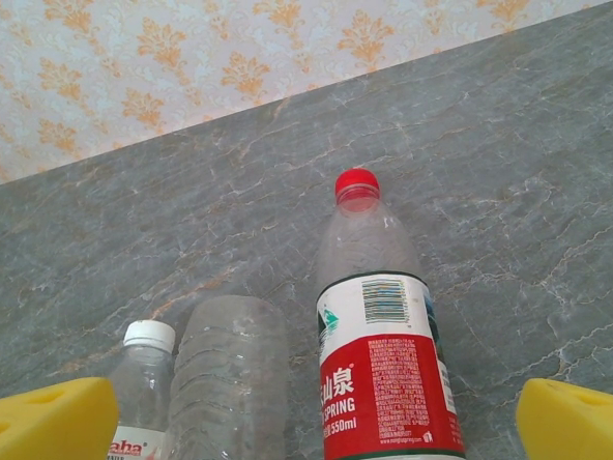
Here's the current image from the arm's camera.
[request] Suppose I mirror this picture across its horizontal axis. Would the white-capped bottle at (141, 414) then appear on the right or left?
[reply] Left
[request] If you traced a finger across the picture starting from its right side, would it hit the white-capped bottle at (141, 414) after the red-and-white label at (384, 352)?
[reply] Yes
